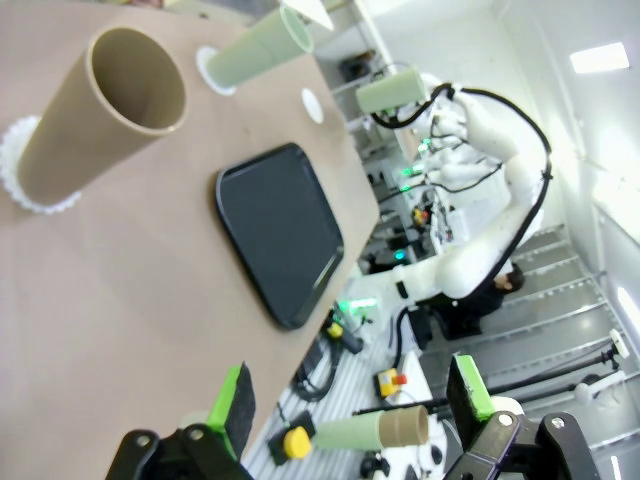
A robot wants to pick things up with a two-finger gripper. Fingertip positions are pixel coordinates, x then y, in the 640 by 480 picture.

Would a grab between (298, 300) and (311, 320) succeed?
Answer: Yes

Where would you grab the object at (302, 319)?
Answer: [[221, 158], [235, 183]]

